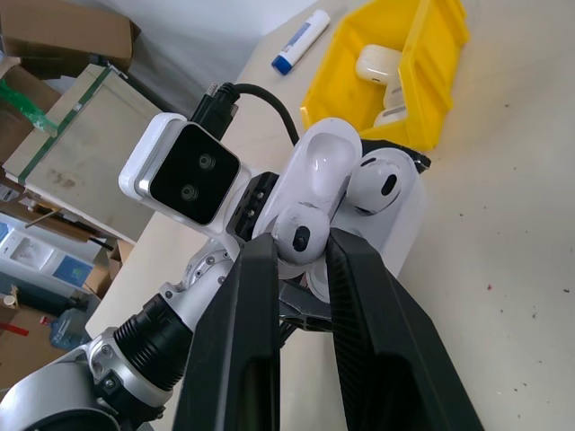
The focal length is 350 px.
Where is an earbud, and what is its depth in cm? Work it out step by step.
Pixel: (374, 188)
Opposite edges: (358, 209), (390, 161)
Size in pixels = √((390 − 358)² + (209 − 161)²) = 58 px
Real size ≈ 1.9 cm
Depth = focal length × real size ÷ size in pixels = 350 × 1.9 ÷ 58 = 11.5 cm
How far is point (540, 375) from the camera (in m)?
0.161
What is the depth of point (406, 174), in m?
0.119
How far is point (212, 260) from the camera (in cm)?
22.1
